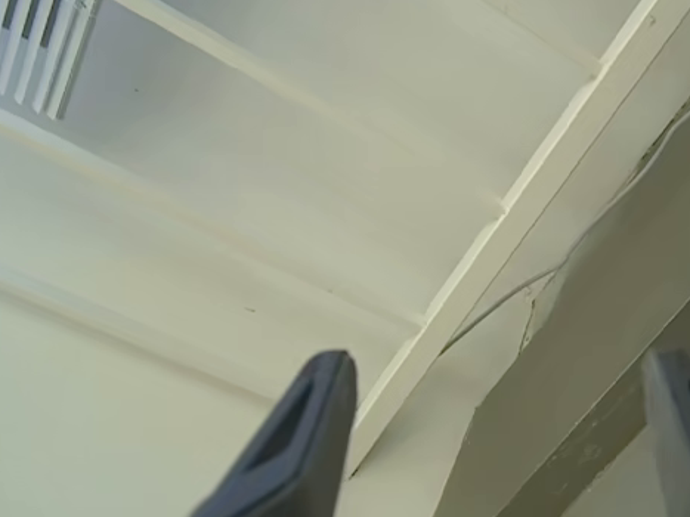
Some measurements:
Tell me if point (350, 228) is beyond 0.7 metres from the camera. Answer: yes
